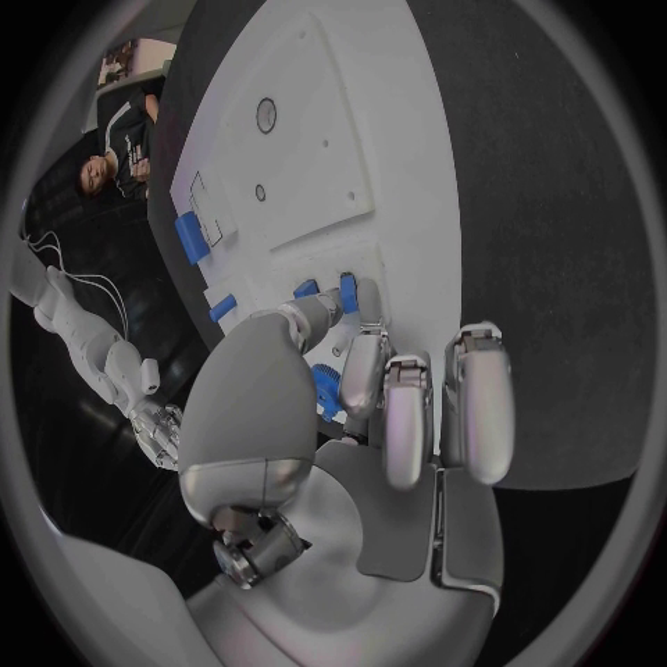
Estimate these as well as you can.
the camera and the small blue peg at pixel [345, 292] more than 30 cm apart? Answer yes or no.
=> no
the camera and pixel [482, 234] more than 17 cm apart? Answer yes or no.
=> no
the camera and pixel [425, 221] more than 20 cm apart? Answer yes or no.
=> no
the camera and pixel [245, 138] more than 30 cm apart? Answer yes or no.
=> no
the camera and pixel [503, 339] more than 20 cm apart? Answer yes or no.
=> no
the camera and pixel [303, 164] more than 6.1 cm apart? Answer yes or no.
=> yes
